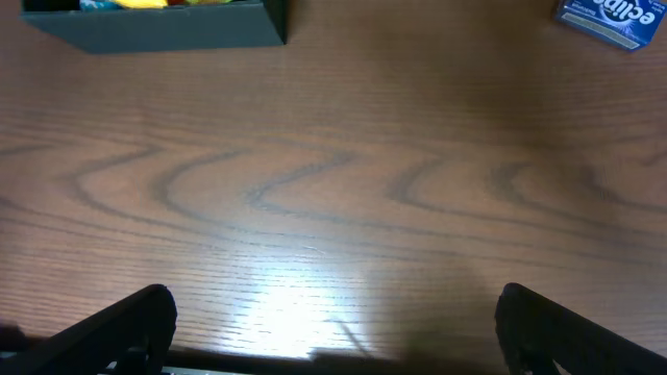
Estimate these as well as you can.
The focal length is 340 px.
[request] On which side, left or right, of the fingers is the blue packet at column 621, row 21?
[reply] right
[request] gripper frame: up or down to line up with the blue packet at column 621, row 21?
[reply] up
